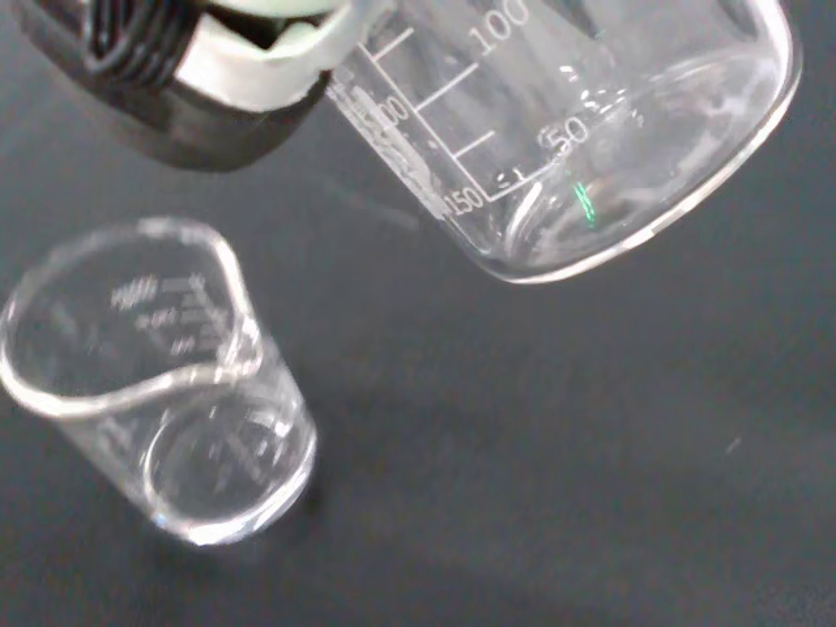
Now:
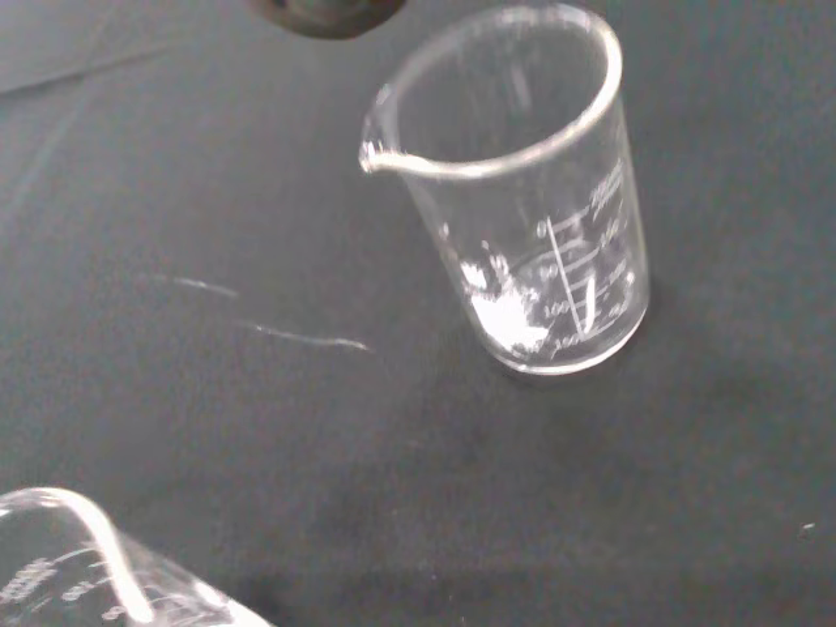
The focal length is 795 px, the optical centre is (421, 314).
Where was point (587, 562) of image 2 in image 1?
[557, 427]
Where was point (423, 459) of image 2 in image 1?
[449, 319]
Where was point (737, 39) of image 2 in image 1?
[813, 68]
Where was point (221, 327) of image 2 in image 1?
[303, 169]
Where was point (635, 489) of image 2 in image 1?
[612, 387]
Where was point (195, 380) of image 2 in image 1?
[270, 206]
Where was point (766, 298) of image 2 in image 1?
[763, 278]
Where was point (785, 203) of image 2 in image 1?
[805, 210]
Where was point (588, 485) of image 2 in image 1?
[575, 374]
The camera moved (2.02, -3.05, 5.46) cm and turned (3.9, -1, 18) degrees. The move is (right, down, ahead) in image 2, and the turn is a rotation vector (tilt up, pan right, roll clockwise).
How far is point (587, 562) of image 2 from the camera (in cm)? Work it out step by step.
In image 1: (557, 427)
Lens distortion: small
Without the rotation = (557, 427) rotated by (-3.9, 1, -18) degrees = (610, 432)
Shift in y = 432 - 562 = -130 px
Pixels from centre = 432 - 314 = 118 px
Depth = (focal length × move down - pixels from centre × move ahead) / shift = (795 × (-3.05) - 118 × 5.46) / (-130) = (-2424.75 - 644.28) / (-130) = -3069.03 / (-130) = 23.6 cm
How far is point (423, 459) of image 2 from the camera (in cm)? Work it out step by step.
In image 1: (449, 319)
Lens distortion: small
Without the rotation = (449, 319) rotated by (-3.9, 1, -18) degrees = (471, 361)
Shift in y = 361 - 459 = -98 px
Pixels from centre = 361 - 314 = 47 px
Depth = (focal length × move down - pixels from centre × move ahead) / shift = (795 × (-3.05) - 47 × 5.46) / (-98) = (-2424.75 - 256.62) / (-98) = -2681.37 / (-98) = 27.4 cm
